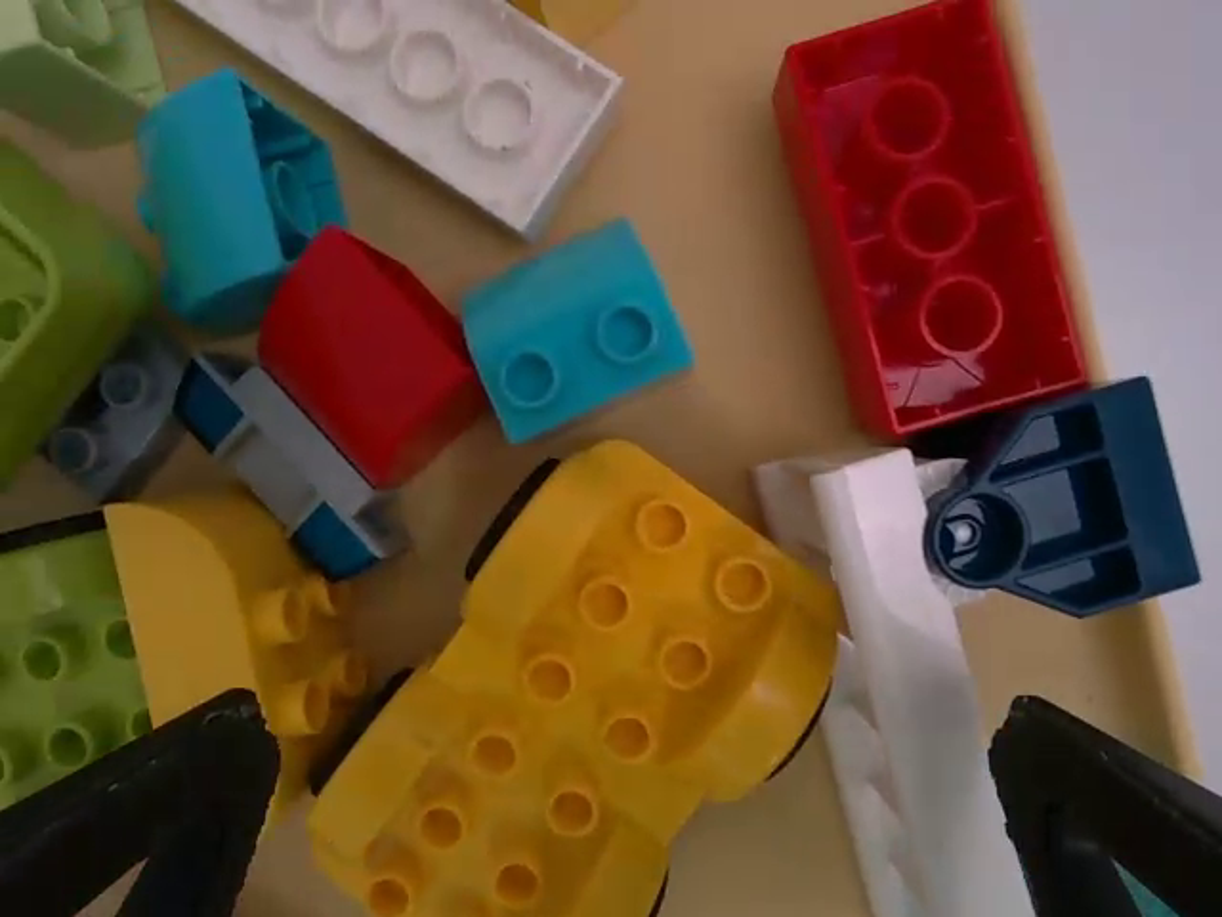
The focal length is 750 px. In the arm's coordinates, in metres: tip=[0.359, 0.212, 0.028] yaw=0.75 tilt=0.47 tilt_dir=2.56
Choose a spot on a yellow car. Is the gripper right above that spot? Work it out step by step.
Yellow car: at (594, 669)
Where the gripper would land: (653, 670)
Gap right in the picture ~ -0.010 m
Gap up in the picture ~ 0.000 m
Picture right, in the arm's axes = (cos(yaw), sin(yaw)) = (cos(0.75), sin(0.75)) = (0.732, 0.682)
Picture up, in the arm's axes = (-sin(yaw), cos(yaw)) = (-0.682, 0.732)
Move = gap right * picture right + gap up * picture up = -0.010 * (0.732, 0.682) + 0.000 * (-0.682, 0.732) = (-0.007, -0.007) m
Goal = tip + move = (0.359, 0.212) + (-0.007, -0.007) = (0.352, 0.205) m
Distance to move = sqrt((-0.007)**2 + (-0.007)**2) = 0.010 m
Lined up (within 0.02 m)? 0.010 < 0.02, so yes
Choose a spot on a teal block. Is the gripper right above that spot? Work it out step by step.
Teal block: at (577, 331)
Where the gripper would land: (653, 670)
Gap right in the picture ~ -0.010 m
Gap up in the picture ~ 0.055 m
Picture right, in the arm's axes = (cos(yaw), sin(yaw)) = (cos(0.75), sin(0.75)) = (0.732, 0.682)
Picture up, in the arm's axes = (-sin(yaw), cos(yaw)) = (-0.682, 0.732)
Move = gap right * picture right + gap up * picture up = -0.010 * (0.732, 0.682) + 0.055 * (-0.682, 0.732) = (-0.045, 0.033) m
Goal = tip + move = (0.359, 0.212) + (-0.045, 0.033) = (0.314, 0.245) m
Distance to move = sqrt((-0.045)**2 + 0.033**2) = 0.056 m
Lined up (within 0.02 m)? 0.056 >= 0.02, so no
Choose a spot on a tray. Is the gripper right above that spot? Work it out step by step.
Tray: at (736, 325)
Where the gripper would land: (653, 670)
Gap right in the picture ~ 0.014 m
Gap up in the picture ~ 0.061 m
Picture right, in the arm's axes = (cos(yaw), sin(yaw)) = (cos(0.75), sin(0.75)) = (0.732, 0.682)
Picture up, in the arm's axes = (-sin(yaw), cos(yaw)) = (-0.682, 0.732)
Move = gap right * picture right + gap up * picture up = 0.014 * (0.732, 0.682) + 0.061 * (-0.682, 0.732) = (-0.031, 0.054) m
Goal = tip + move = (0.359, 0.212) + (-0.031, 0.054) = (0.328, 0.266) m
Distance to move = sqrt((-0.031)**2 + 0.054**2) = 0.062 m
Lined up (within 0.02 m)? 0.062 >= 0.02, so no
